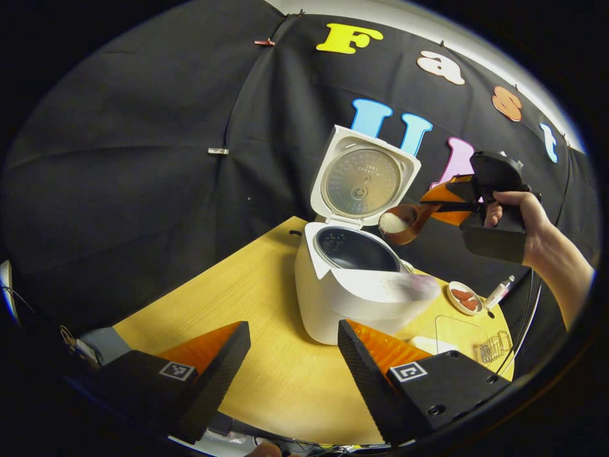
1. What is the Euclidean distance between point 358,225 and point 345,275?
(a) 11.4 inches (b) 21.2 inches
(a) 11.4 inches
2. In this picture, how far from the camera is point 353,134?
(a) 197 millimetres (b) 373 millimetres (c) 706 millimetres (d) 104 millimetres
(b) 373 millimetres
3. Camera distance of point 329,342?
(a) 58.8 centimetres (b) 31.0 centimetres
(b) 31.0 centimetres
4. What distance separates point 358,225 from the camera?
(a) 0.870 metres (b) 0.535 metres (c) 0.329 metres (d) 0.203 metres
(b) 0.535 metres
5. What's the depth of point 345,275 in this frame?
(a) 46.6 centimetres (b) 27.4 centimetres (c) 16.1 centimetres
(b) 27.4 centimetres
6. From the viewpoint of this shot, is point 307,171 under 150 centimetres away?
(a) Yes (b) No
(a) Yes
